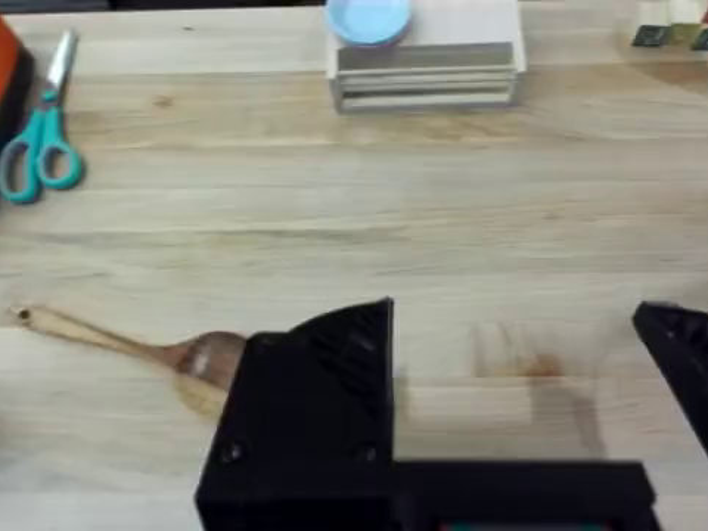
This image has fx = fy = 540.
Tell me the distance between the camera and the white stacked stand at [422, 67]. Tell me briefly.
I'd say 0.513 meters.
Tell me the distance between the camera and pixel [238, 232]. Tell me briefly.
I'd say 0.515 meters.
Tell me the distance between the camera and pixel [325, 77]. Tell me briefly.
I'd say 0.568 meters.
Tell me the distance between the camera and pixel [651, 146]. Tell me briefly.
I'd say 0.500 meters.
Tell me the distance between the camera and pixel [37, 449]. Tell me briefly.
I'd say 0.465 meters.
